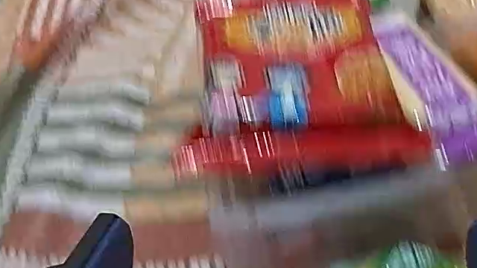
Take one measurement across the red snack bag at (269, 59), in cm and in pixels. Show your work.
Real span ≈ 7.3 cm
Edge pixels: (204, 64), (381, 53)
Span in pixels = √((381 - 204)² + (64 - 53)²) = 177 px
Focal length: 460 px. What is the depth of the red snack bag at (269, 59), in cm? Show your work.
Distance from the camera = focal length · real span / span in pixels = 460 · 7.3 / 177 = 19.0 cm
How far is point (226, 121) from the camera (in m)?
0.159
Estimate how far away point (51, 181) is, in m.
0.253
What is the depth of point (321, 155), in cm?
16.2
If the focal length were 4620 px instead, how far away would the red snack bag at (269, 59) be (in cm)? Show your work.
Distance from the camera = focal length · real span / span in pixels = 4620 · 7.3 / 177 = 190.5 cm
